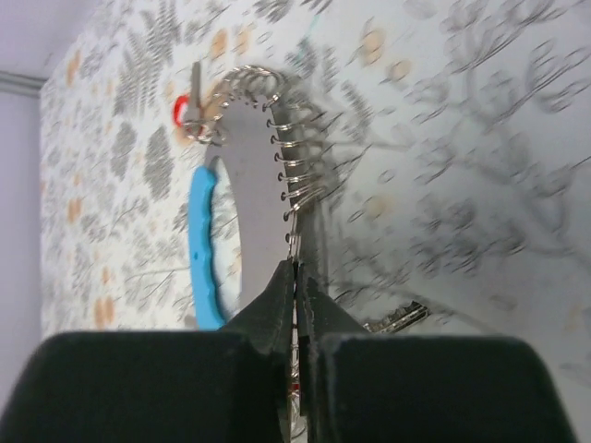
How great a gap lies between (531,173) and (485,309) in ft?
0.15

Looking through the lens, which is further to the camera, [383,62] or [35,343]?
[35,343]

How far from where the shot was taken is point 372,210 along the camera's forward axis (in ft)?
0.49

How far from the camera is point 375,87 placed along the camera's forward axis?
0.15m

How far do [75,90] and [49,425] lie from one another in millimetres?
588

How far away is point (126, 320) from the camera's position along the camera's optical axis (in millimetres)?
358

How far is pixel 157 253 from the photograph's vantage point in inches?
11.92

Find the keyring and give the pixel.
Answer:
(293, 163)

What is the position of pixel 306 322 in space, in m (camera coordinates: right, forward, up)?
(0.002, 0.085, -0.023)

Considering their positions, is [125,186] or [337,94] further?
[125,186]

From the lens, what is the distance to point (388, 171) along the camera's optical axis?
14.5cm

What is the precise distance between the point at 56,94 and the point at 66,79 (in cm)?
7.3

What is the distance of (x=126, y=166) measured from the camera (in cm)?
35.4

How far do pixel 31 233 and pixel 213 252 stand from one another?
67.5 centimetres

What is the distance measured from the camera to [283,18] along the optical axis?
18.9 centimetres

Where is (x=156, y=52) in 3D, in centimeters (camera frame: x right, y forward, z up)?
(-12.1, 30.5, 14.8)

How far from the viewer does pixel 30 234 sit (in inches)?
28.10

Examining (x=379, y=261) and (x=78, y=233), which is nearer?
(x=379, y=261)
